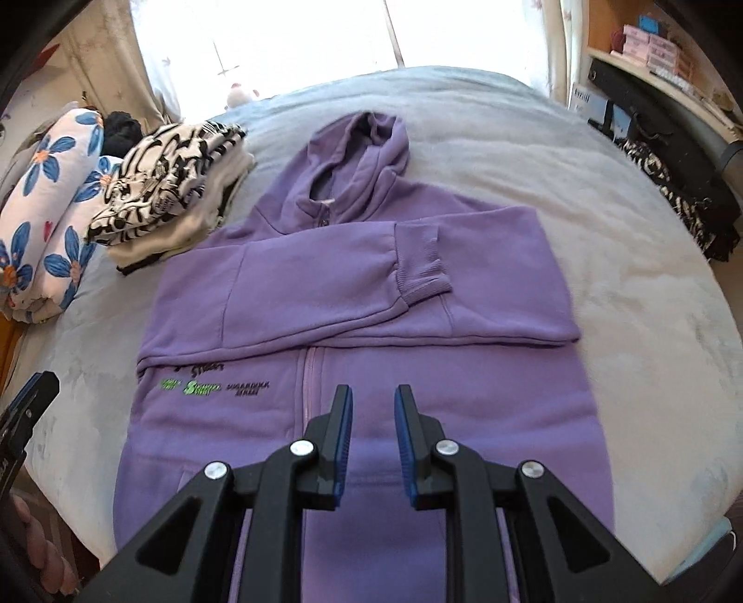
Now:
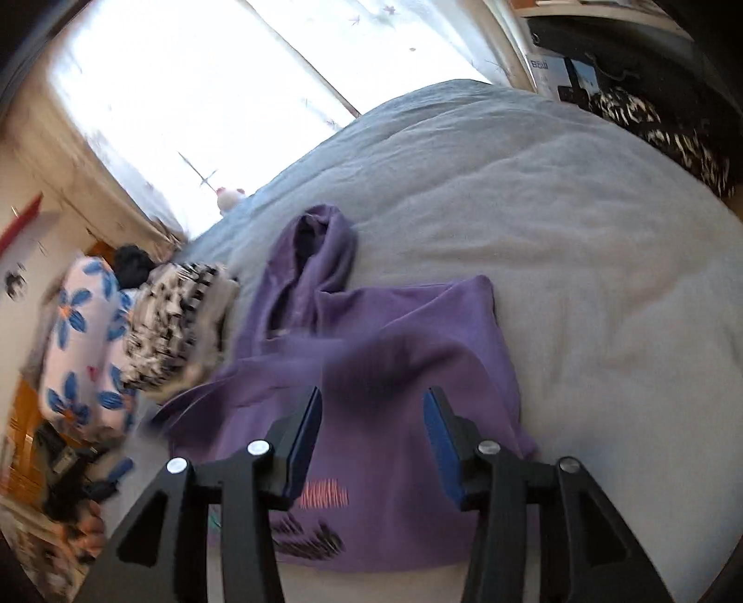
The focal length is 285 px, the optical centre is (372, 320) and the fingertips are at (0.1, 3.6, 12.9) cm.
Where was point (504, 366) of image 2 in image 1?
[557, 272]
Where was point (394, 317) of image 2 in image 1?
[457, 212]
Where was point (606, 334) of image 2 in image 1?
[619, 282]
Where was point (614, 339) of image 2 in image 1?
[623, 287]
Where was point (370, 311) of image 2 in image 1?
[431, 203]
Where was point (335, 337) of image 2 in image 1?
[390, 215]
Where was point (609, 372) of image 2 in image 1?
[622, 305]
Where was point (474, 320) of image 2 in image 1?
[533, 232]
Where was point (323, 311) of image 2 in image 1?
[386, 189]
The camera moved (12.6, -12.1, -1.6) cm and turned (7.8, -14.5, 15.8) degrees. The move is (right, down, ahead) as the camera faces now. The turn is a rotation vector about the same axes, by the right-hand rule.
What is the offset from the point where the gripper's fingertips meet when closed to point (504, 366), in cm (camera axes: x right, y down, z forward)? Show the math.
Match in image 1: (557, 272)
Lens distortion: too large to triangulate
Depth ~ 22.2 cm
Right of the camera ~ 11.3 cm
Down from the camera ~ 4.0 cm
From the fingertips = (right, down, depth) - fingertips = (11.3, 4.0, 22.2) - (0.1, 3.6, 12.9) = (11.2, 0.4, 9.3) cm
Is that point where the fingertips would close? no
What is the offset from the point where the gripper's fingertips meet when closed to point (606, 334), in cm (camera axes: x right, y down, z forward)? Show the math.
Match in image 1: (619, 282)
Lens distortion: too large to triangulate
Depth ~ 19.5 cm
Right of the camera ~ 21.4 cm
Down from the camera ~ 1.3 cm
From the fingertips = (right, down, depth) - fingertips = (21.4, 1.3, 19.5) - (0.1, 3.6, 12.9) = (21.3, -2.3, 6.6) cm
Is that point where the fingertips would close? no
